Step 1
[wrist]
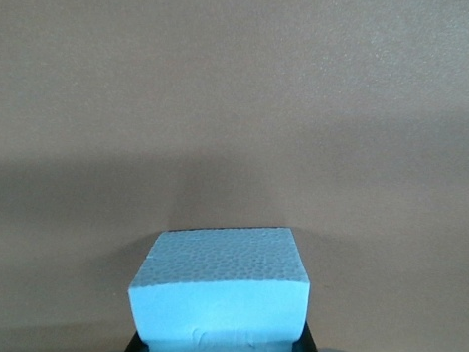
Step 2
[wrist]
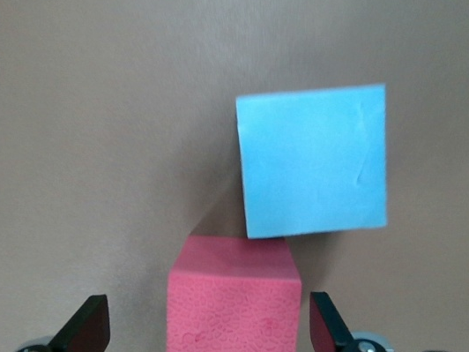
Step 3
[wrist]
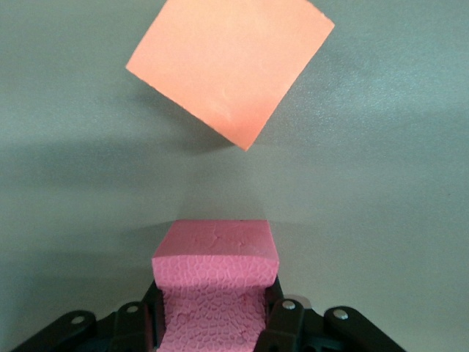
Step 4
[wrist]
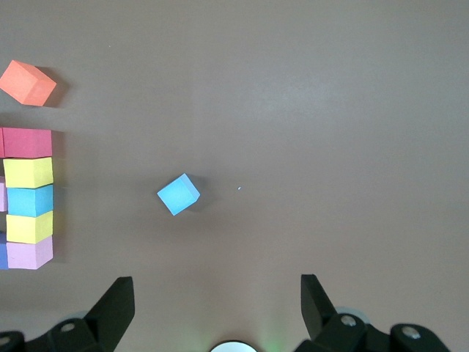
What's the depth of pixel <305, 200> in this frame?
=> 64.5 cm.
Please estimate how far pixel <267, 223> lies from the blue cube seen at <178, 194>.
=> 21.6 cm.
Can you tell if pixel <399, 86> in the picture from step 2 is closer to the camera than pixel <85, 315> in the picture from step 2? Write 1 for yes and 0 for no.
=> 0
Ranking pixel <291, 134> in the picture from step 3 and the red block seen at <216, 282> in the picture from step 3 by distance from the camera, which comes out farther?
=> Pixel <291, 134> in the picture from step 3.
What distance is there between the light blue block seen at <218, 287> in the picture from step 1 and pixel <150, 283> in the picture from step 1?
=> 2.2 cm.
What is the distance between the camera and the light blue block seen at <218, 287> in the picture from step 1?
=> 12.3 cm.
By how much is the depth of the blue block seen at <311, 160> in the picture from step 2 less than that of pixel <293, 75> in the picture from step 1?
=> 3.1 cm.
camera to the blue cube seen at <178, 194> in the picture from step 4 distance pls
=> 58.8 cm.
